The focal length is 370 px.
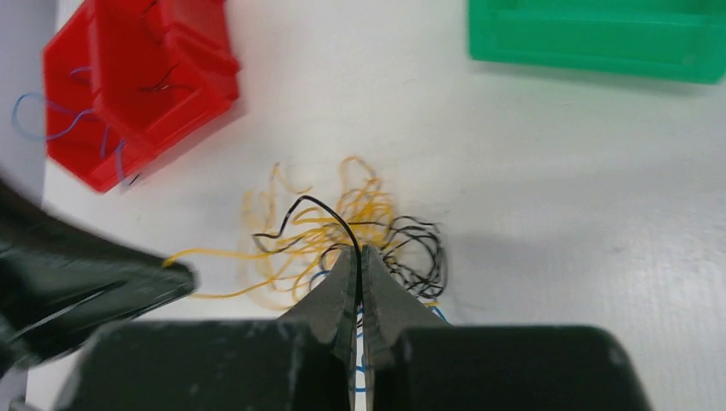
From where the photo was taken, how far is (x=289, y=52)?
0.34 m

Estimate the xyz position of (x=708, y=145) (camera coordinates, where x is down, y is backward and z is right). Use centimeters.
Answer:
(-3.2, -18.6, 17.5)

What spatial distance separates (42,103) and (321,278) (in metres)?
0.69

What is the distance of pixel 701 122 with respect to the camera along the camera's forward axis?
0.19 m

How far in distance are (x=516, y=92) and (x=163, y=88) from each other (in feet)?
1.23

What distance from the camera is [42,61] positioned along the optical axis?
1.430 feet

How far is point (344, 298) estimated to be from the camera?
0.09 metres

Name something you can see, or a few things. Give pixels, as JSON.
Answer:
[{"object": "black strand", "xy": [350, 232]}]

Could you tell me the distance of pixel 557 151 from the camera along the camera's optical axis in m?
0.22

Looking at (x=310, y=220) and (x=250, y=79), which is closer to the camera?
(x=310, y=220)

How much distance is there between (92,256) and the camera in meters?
0.19

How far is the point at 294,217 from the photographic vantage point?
0.32 m

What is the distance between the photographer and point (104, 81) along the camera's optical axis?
0.36m

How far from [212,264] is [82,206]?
0.995ft

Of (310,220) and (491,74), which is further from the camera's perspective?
(310,220)

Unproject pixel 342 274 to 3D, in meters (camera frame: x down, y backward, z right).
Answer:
(0.019, -0.107, -0.006)

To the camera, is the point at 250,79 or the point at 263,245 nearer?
the point at 263,245

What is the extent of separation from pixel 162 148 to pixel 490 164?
0.33 metres
